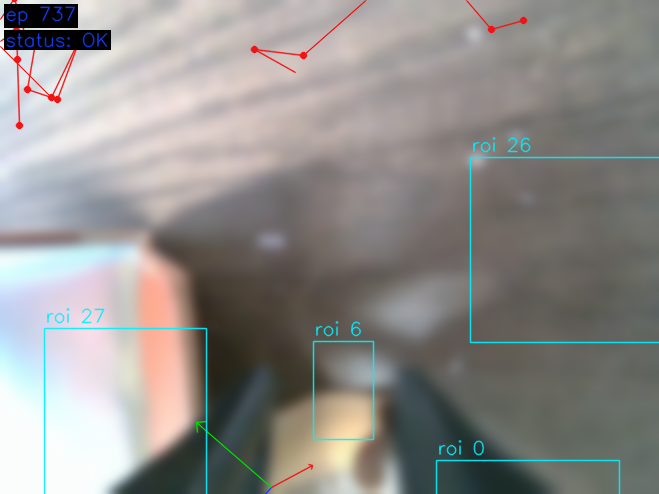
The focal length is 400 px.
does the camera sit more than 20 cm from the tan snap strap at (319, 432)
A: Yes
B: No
B
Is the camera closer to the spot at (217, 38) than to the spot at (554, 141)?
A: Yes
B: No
B
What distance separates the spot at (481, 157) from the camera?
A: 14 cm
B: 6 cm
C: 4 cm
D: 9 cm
D
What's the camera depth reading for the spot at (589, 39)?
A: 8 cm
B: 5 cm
A
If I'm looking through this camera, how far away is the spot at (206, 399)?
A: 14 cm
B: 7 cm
A
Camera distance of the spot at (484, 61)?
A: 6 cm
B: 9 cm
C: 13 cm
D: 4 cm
B
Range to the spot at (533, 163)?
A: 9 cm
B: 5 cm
A
